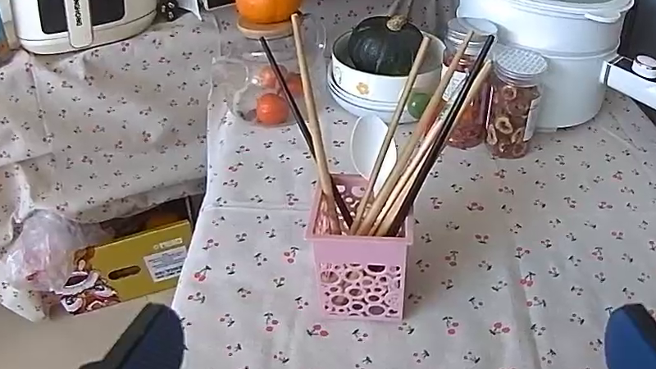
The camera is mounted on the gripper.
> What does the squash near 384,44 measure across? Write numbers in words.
Nine centimetres.
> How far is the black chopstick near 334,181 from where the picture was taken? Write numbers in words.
Forty-one centimetres.
